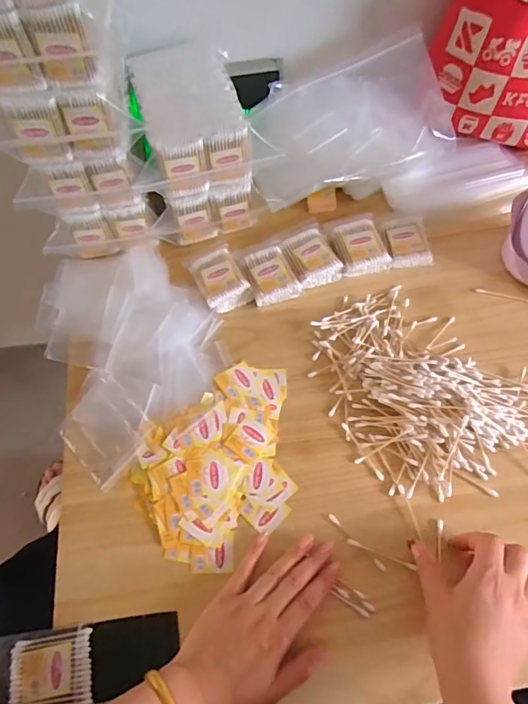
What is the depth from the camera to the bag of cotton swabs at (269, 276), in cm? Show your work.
Edge pixels: (263, 247), (281, 302)
Physical size across the view ≈ 7.5 cm
Size in the image = √((281 - 263)² + (302 - 247)²) = 58 px
Focal length ≈ 470 px
Distance from the camera = focal length · physical size / size in the image = 470 · 7.5 / 58 = 60.8 cm
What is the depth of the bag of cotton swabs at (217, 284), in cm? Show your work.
Edge pixels: (207, 253), (235, 309)
Physical size across the view ≈ 8.0 cm
Size in the image = √((235 - 207)² + (309 - 253)²) = 63 px
Distance from the camera = focal length · physical size / size in the image = 470 · 8.0 / 63 = 59.7 cm
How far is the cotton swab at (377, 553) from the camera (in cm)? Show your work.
Edge pixels: (346, 541), (416, 570)
Physical size across the view ≈ 7.2 cm
Size in the image = √((416 - 346)² + (570 - 541)²) = 76 px
Distance from the camera = focal length · physical size / size in the image = 470 · 7.2 / 76 = 44.5 cm
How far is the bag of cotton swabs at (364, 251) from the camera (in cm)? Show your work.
Edge pixels: (351, 220), (373, 273)
Physical size across the view ≈ 7.5 cm
Size in the image = √((373 - 351)² + (273 - 220)²) = 57 px
Distance from the camera = focal length · physical size / size in the image = 470 · 7.5 / 57 = 61.8 cm
